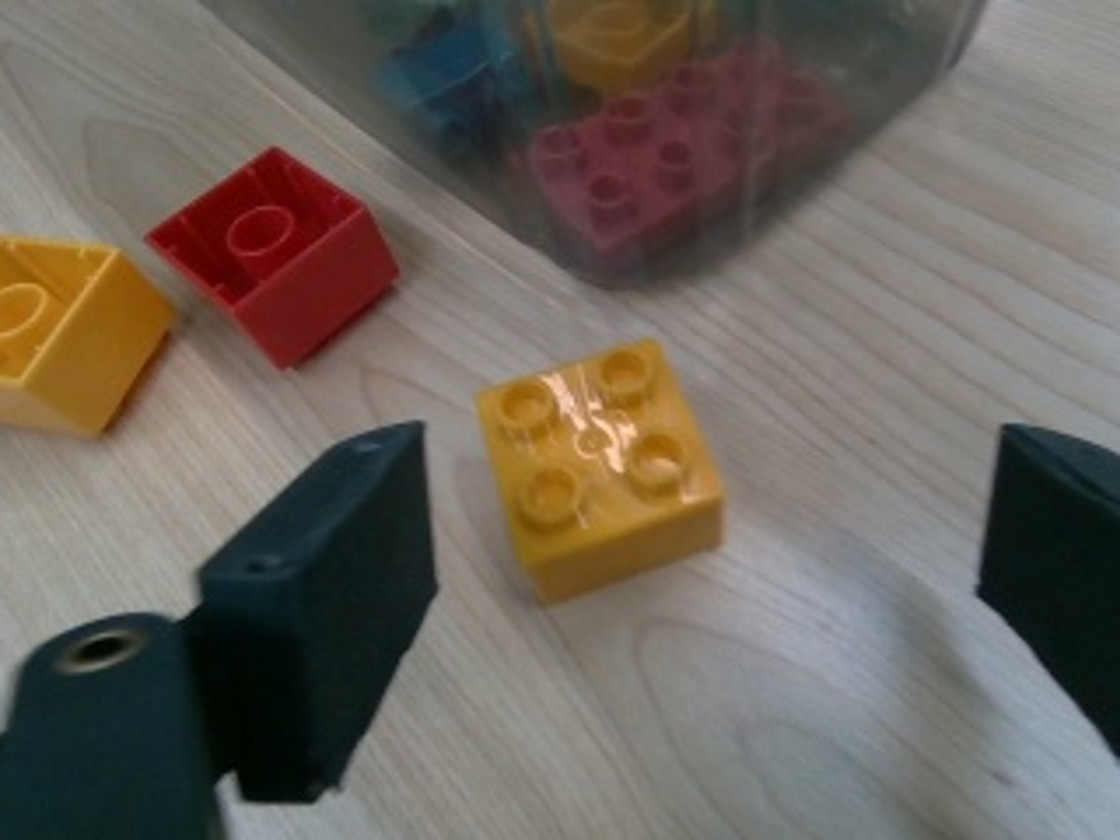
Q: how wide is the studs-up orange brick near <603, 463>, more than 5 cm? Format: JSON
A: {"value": false}
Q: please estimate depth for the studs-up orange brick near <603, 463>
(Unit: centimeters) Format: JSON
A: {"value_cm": 12}
